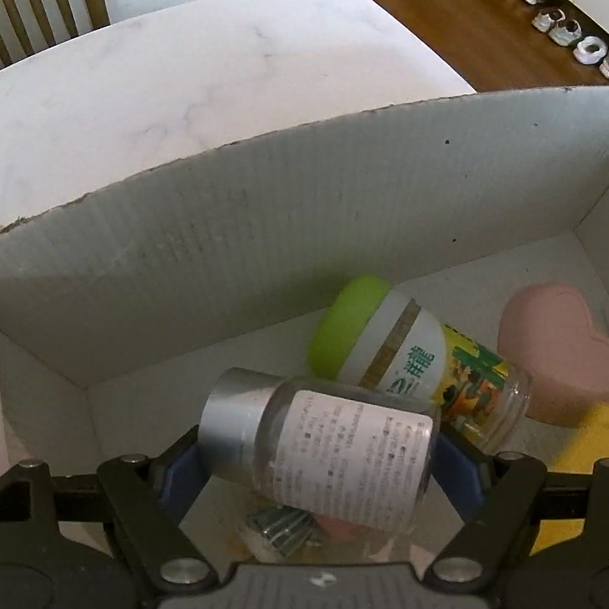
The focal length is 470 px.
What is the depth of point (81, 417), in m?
0.176
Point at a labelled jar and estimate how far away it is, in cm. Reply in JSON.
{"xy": [318, 445], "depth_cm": 11.7}
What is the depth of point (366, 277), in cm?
17.5
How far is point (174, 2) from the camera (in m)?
0.844
